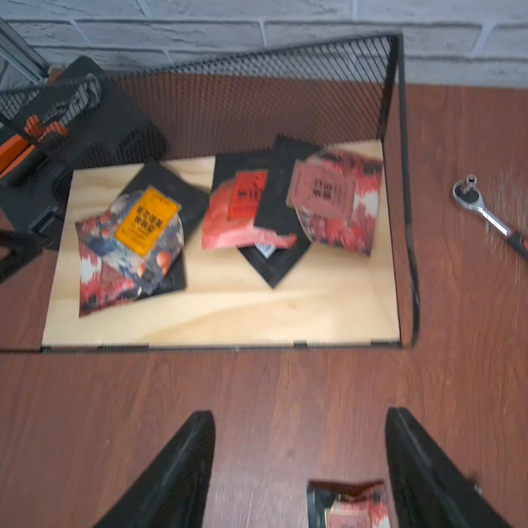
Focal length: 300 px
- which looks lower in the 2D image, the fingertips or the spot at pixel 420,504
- the spot at pixel 420,504
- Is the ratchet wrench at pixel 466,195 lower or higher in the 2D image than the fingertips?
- higher
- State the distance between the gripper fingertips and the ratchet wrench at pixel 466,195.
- 15.1 inches
